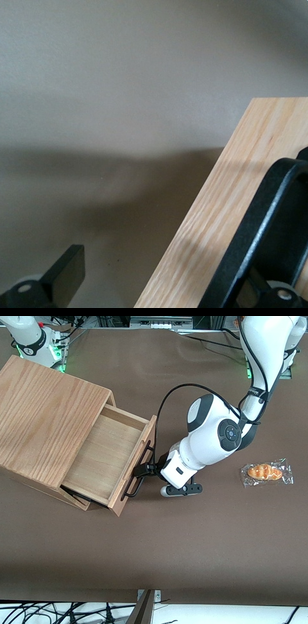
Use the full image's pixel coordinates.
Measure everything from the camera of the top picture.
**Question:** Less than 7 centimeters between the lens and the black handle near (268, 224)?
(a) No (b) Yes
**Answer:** a

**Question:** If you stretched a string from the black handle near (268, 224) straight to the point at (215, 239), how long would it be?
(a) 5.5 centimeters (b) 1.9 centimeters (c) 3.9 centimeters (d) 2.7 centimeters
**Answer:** a

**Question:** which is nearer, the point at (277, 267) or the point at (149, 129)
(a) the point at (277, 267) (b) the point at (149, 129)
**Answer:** a

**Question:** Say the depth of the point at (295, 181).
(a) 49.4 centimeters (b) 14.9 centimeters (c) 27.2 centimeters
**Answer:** b

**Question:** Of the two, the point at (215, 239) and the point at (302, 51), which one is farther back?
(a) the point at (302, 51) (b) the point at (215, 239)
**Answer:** a

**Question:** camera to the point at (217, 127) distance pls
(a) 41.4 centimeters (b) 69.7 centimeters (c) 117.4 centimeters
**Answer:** a

